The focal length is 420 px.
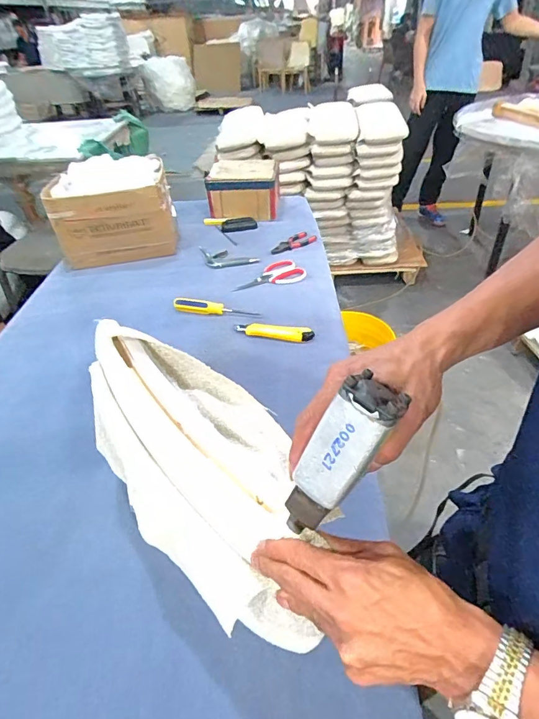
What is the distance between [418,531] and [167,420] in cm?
121.8

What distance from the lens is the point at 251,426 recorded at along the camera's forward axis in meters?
0.442

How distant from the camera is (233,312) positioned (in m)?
0.932

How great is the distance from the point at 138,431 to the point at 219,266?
73.9cm

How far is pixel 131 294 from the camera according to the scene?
3.457 ft

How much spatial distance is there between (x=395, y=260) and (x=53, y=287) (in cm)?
188.0

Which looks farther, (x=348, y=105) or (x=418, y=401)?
(x=348, y=105)

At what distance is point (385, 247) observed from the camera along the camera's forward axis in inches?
93.49

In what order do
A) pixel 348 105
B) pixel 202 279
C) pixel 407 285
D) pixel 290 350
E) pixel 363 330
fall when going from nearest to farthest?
pixel 290 350 → pixel 202 279 → pixel 363 330 → pixel 348 105 → pixel 407 285

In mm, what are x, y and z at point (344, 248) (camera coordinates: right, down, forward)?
(425, -630, 2363)

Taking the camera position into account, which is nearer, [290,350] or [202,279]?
[290,350]

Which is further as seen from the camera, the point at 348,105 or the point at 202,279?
the point at 348,105

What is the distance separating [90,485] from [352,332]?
47.65 inches

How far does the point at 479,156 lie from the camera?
2382 mm

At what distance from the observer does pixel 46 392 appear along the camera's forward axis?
2.539 ft

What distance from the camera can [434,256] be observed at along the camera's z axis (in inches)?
100.63

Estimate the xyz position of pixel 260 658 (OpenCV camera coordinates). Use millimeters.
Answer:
(-9, 304, 422)

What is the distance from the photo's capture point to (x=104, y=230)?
1.110 metres

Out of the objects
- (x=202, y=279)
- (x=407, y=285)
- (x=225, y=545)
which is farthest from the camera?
(x=407, y=285)

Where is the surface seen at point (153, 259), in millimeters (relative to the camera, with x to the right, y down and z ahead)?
(-328, -282, 1176)

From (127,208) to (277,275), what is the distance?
0.433 meters

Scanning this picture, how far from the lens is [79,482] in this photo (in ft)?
1.999

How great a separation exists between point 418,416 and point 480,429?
4.457 ft
